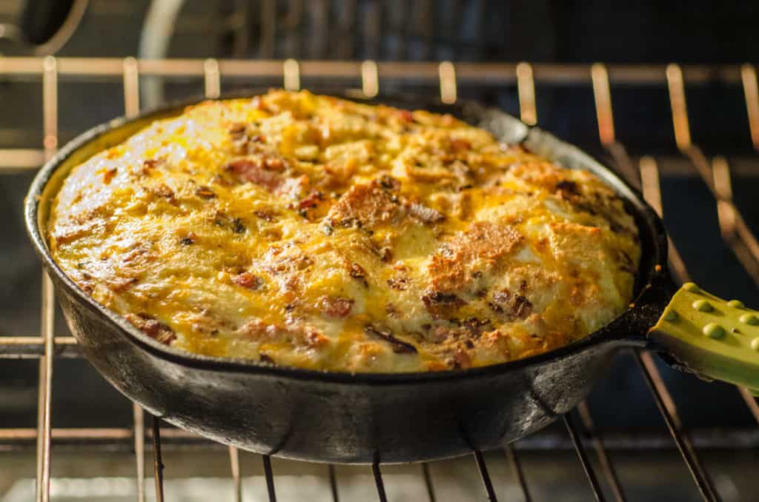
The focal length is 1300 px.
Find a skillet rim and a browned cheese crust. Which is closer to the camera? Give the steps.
Skillet rim: pixel (343, 377), depth ≈ 46.9 cm
Browned cheese crust: pixel (345, 237), depth ≈ 55.4 cm
Comparison: 46.9 < 55.4
Closer: skillet rim
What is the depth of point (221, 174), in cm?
59.1
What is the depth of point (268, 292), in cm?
52.3
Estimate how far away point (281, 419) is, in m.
0.496
